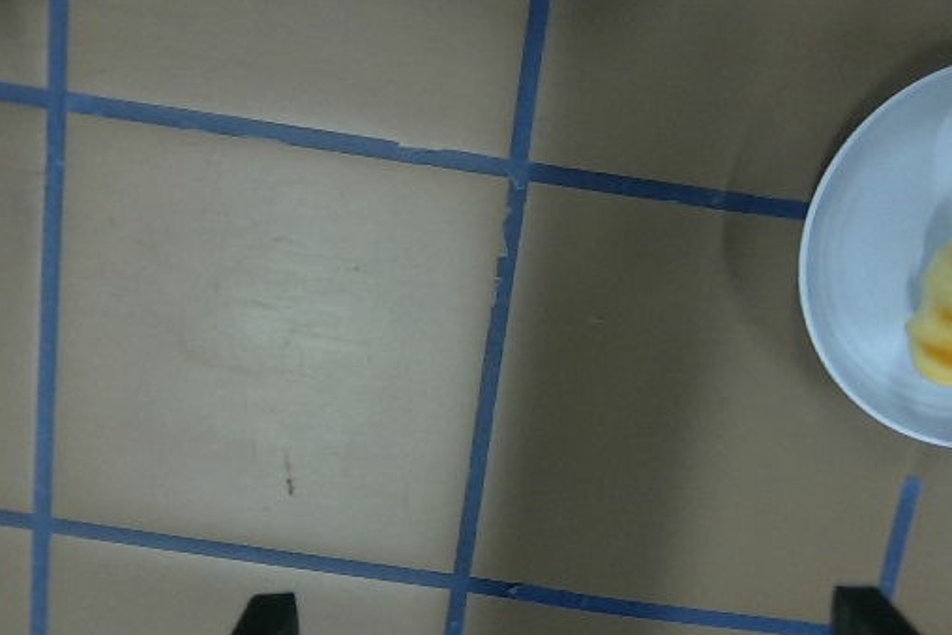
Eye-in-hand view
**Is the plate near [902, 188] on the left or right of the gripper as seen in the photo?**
right

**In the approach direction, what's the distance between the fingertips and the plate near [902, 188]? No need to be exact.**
0.30 m

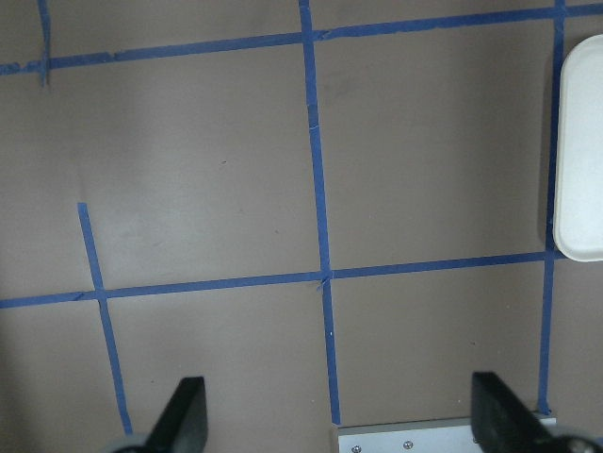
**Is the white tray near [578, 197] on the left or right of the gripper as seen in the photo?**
right

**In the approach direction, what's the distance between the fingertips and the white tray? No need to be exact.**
0.30 m

